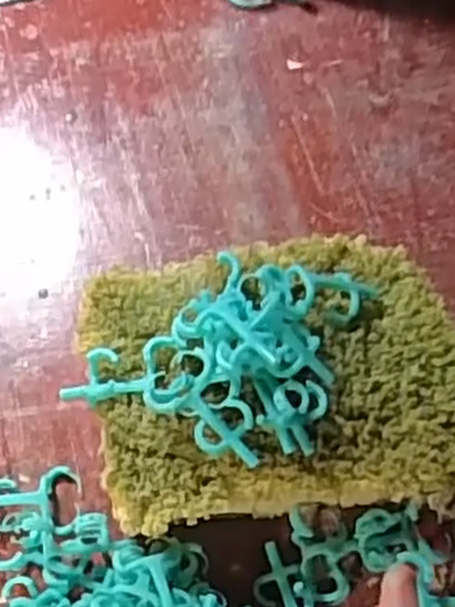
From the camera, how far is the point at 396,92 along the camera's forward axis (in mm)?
370

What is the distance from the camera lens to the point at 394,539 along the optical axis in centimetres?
28.8

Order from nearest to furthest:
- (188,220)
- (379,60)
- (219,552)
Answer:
(219,552) → (188,220) → (379,60)

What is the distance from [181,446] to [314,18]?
0.689 feet

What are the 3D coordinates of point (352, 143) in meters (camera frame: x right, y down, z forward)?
(0.051, -0.063, 0.358)

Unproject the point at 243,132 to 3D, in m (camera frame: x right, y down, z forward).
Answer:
(0.006, -0.068, 0.360)

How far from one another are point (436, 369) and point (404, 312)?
0.023 meters

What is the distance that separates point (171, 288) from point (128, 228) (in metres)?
0.060

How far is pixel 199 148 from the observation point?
0.356 m

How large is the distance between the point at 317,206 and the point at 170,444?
0.128 meters

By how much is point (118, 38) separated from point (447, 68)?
14.0 centimetres

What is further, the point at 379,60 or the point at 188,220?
the point at 379,60

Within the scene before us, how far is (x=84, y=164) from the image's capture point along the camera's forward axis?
0.352 meters

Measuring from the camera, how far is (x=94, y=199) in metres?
0.345

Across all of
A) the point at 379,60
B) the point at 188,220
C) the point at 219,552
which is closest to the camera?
the point at 219,552

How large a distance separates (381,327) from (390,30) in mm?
153

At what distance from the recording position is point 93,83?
0.369 m

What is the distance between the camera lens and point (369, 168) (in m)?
0.355

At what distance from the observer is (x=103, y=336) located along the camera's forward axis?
0.934 feet

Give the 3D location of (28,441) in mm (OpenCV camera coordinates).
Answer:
(-74, 51, 303)

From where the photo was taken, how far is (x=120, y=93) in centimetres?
36.6

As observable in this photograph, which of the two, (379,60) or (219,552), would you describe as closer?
(219,552)
